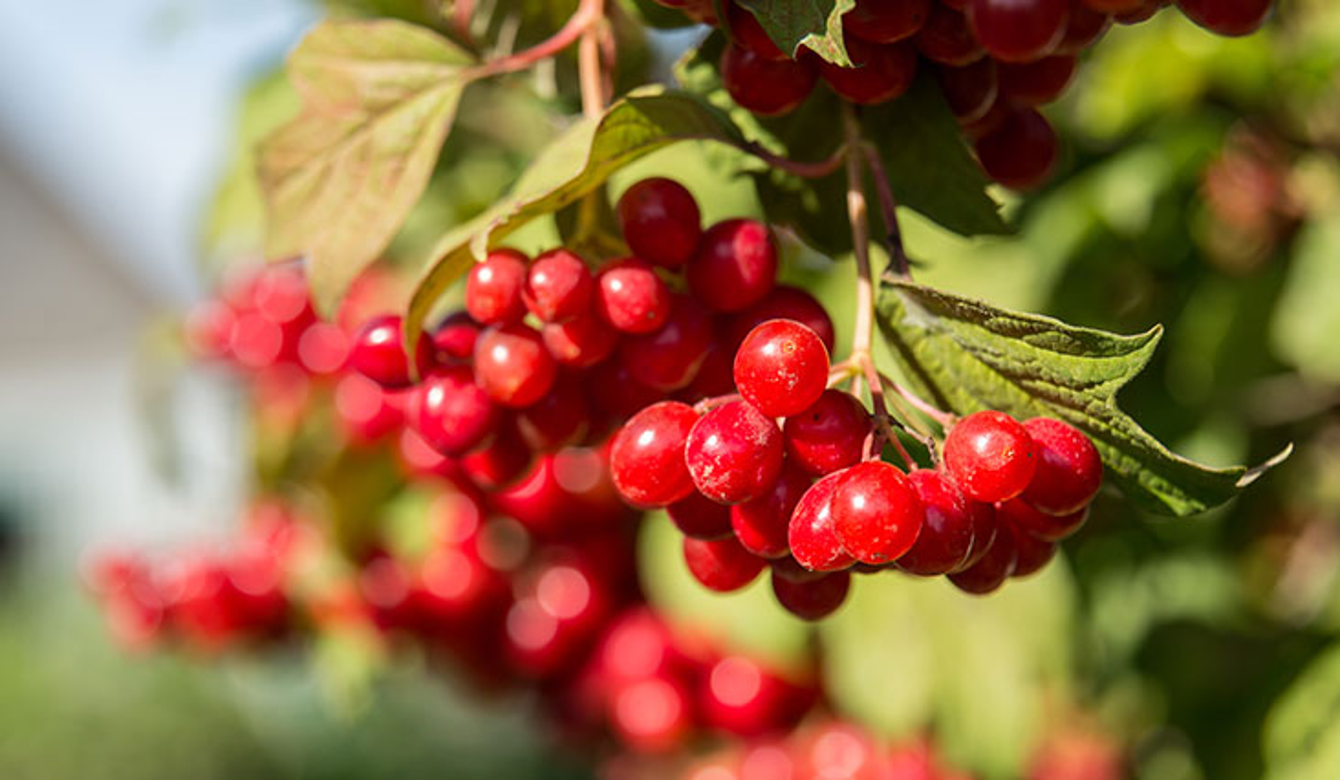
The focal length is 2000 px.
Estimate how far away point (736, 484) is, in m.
0.193
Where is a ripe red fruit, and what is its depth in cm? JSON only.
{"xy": [940, 526], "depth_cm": 18.9}
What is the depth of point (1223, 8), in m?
0.210
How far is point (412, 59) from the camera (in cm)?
23.8
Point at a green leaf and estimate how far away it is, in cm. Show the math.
Pixel: (1046, 385)
Edge pixels: (881, 293), (1240, 487)
Span in pixels = √((1240 - 881)² + (487 - 293)²) = 408 px
Real span ≈ 4.0 cm
Depth = focal length · real span / span in pixels = 2000 · 4.0 / 408 = 19.6 cm
